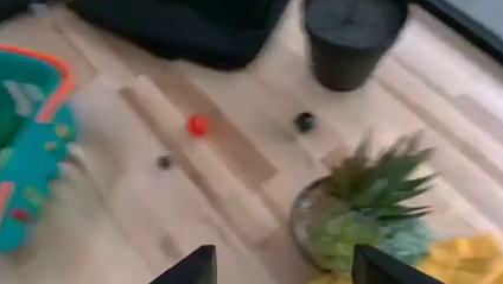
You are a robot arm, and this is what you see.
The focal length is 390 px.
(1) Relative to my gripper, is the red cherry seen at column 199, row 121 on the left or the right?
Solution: Left
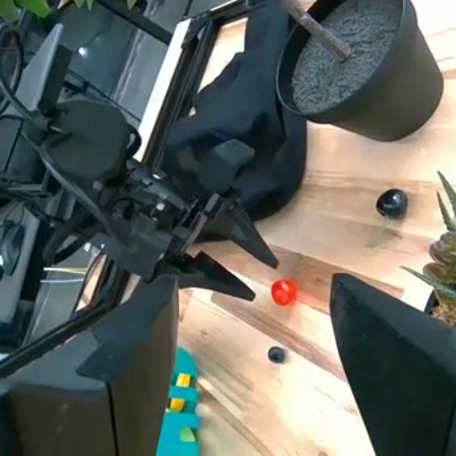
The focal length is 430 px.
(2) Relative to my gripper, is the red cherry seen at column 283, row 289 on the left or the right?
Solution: Right
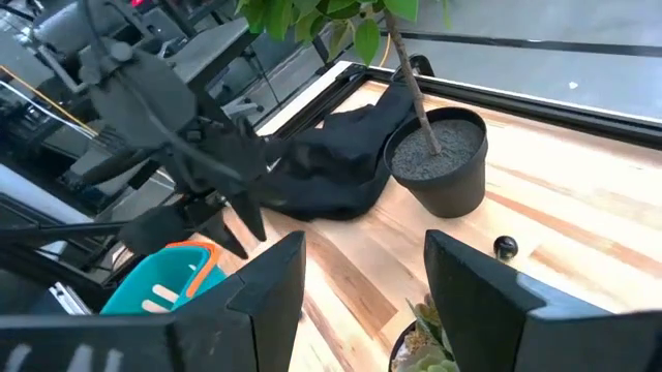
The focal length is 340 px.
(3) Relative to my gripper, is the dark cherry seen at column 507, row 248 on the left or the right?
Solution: Right
